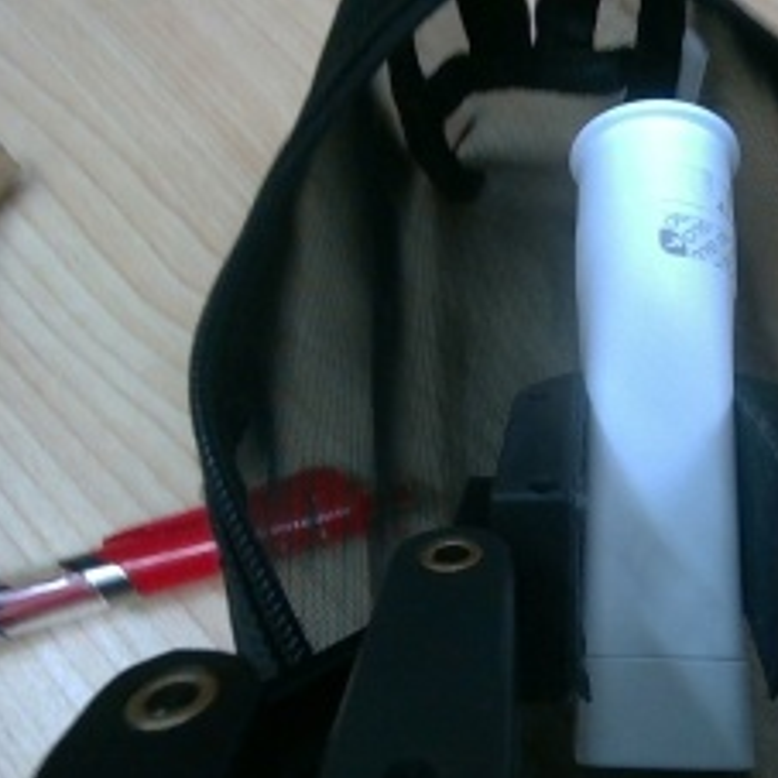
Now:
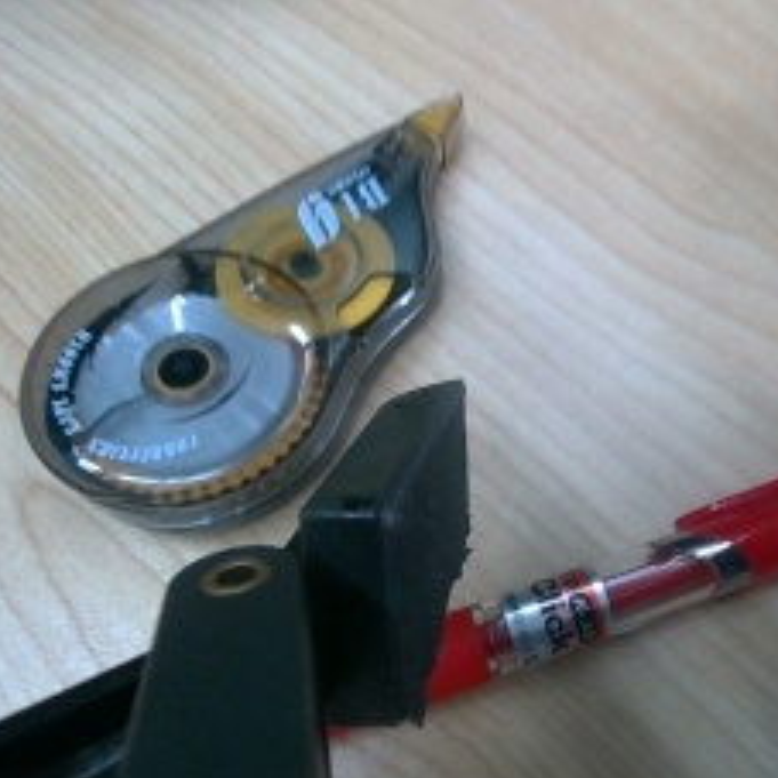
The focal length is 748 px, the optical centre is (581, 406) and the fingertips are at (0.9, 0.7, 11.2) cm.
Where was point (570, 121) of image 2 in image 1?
[137, 163]
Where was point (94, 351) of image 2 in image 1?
out of view
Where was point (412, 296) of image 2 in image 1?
out of view
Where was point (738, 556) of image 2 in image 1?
[127, 578]
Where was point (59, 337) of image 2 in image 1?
out of view
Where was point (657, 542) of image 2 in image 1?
[65, 560]
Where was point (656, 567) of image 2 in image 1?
[44, 586]
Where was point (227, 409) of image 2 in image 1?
out of view
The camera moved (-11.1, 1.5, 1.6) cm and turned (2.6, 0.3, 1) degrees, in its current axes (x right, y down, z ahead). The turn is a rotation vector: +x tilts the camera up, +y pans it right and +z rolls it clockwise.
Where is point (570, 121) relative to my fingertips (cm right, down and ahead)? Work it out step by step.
In image 1: (137, 163)
Lens distortion: small
Corrected for the turn = (137, 163) rotated by (-2.6, -0.3, -1) degrees = (134, 207)
Parallax in x = 134 - 570 = -436 px
Pixels from centre = 134 - 581 = -447 px
Depth = (focal length * move right - pixels from centre * move ahead) / parallax = (748 * (-11.1) - (-447) * 1.6) / (-436) = (-8302.8 - (-715.2)) / (-436) = -7587.6 / (-436) = 17.4 cm
Right of the camera = (x - centre x) * depth / focal length = (570 - 581) * 17.4 / 748 = -0.3 cm
Down from the camera = (y - centre y) * depth / focal length = (121 - 406) * 17.4 / 748 = -6.6 cm
Offset = (right, down, depth) - fingertips = (-0.3, -6.6, 17.4) - (0.9, 0.7, 11.2) = (-1.2, -7.3, 6.2) cm
Between the fingers? no
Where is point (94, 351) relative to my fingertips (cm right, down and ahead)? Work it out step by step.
In image 1: out of view, so can't triangulate
Estimated depth ~ 11.9 cm
Right of the camera = (x - centre x) * depth / focal length = (94 - 581) * 11.9 / 748 = -7.7 cm
Down from the camera = (y - centre y) * depth / focal length = (351 - 406) * 11.9 / 748 = -0.9 cm
Offset = (right, down, depth) - fingertips = (-7.7, -0.9, 11.9) - (0.9, 0.7, 11.2) = (-8.6, -1.6, 0.7) cm
Between the fingers? no
